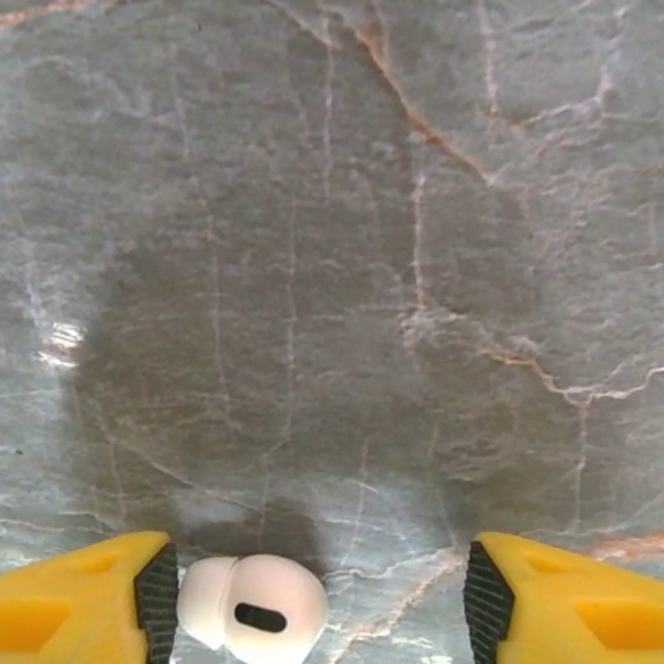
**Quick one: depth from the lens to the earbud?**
0.085 m

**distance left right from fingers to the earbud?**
left 0.009 m

